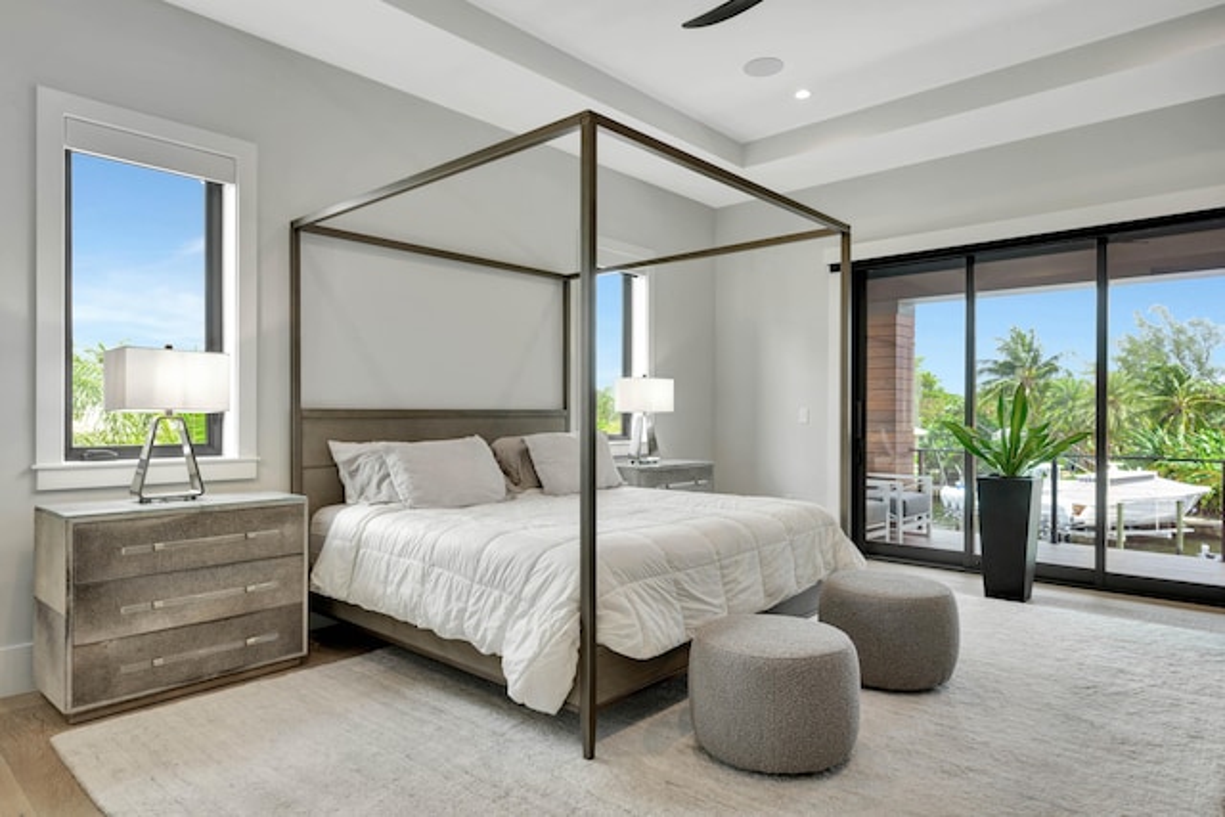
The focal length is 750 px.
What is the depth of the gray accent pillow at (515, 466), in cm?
418.4
